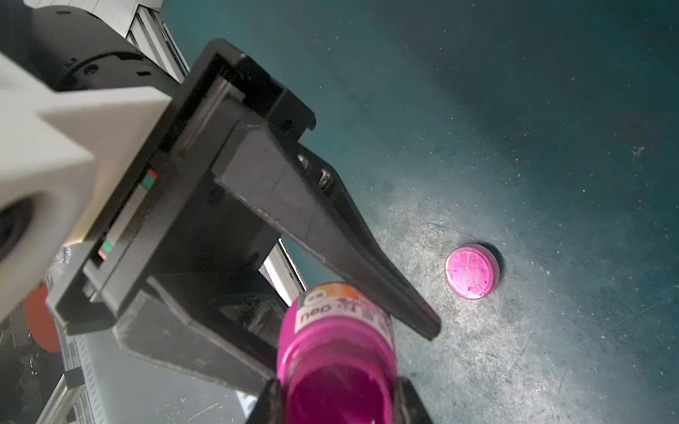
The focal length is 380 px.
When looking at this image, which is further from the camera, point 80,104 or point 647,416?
point 647,416

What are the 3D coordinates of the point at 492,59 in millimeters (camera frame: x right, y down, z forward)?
(104, -98, 258)

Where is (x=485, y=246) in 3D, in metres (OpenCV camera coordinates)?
(0.098, 0.020, 0.265)

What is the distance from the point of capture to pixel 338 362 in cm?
9.1

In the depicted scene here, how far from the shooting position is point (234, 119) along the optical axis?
0.370ft

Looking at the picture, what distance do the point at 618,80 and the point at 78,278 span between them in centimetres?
27.7

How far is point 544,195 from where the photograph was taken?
0.24 meters

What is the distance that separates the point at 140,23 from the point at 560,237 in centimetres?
58.3

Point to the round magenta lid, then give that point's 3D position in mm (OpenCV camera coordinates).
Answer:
(473, 271), at (89, 35, 263)

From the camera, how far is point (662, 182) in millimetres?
209

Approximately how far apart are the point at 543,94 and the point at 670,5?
0.233 feet

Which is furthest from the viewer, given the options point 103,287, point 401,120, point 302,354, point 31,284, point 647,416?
point 401,120

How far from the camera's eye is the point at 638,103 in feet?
0.70

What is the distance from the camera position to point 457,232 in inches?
10.86

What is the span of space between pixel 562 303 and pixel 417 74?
175mm

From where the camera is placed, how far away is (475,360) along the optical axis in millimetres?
272

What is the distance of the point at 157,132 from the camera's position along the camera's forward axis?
0.12m

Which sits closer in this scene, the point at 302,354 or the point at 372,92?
the point at 302,354
